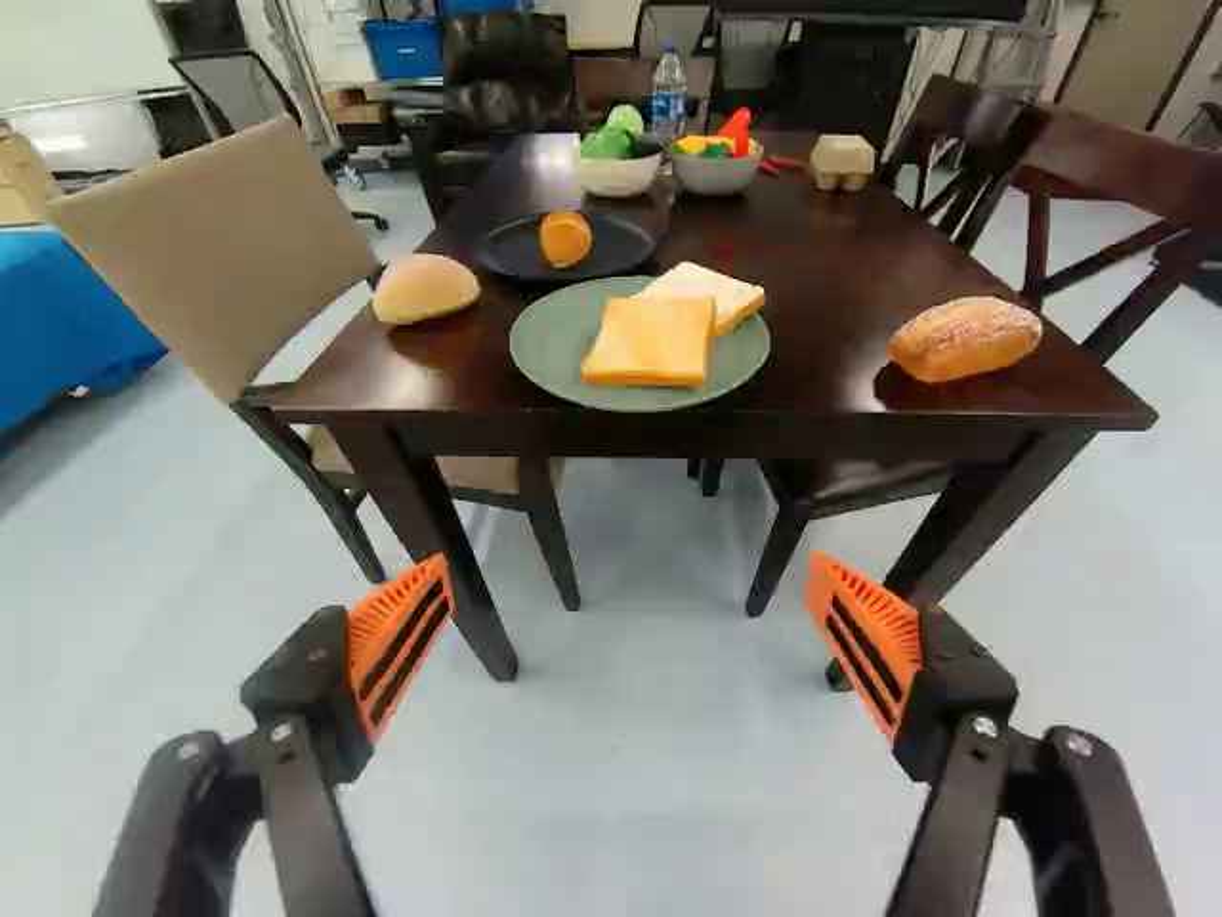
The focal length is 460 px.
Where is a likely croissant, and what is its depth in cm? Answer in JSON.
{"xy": [969, 339], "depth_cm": 39.2}
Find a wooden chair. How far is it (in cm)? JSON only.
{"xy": [1125, 170], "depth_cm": 59.6}
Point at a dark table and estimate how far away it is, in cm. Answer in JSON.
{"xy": [821, 287], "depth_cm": 56.4}
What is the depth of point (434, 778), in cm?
82.8
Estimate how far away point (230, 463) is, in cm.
139.9
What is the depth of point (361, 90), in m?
3.125
